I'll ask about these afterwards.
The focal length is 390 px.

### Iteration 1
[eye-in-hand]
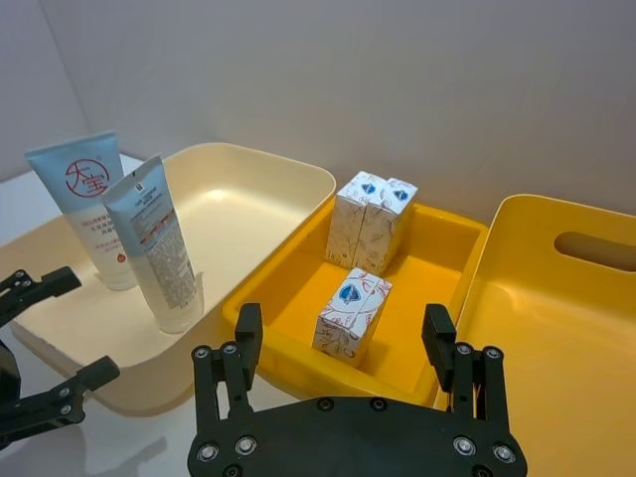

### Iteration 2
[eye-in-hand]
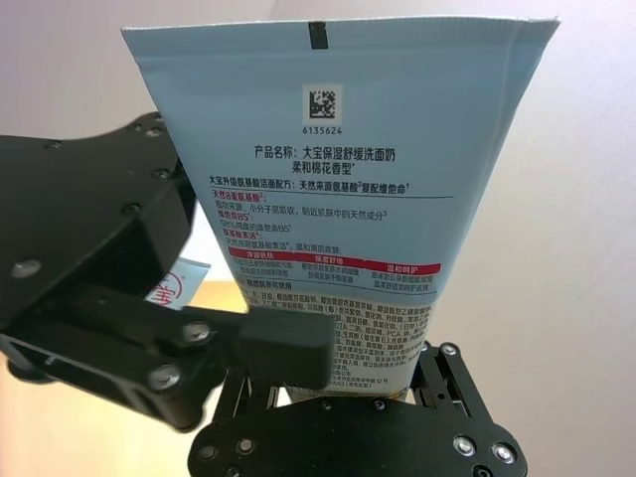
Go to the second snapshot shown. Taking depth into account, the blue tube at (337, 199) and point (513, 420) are 36 cm apart.
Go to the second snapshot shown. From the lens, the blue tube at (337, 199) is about 8 cm away.
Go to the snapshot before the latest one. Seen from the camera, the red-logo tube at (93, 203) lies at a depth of 39 cm.
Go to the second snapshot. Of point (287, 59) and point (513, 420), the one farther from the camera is point (513, 420).
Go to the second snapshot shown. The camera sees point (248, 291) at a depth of 11 cm.
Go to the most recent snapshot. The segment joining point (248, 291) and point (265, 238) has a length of 2 cm.
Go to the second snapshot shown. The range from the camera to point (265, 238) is 10 cm.
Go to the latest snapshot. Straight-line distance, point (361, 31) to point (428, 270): 5 cm.
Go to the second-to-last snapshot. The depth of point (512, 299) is 43 cm.
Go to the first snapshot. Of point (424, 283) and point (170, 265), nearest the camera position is point (170, 265).
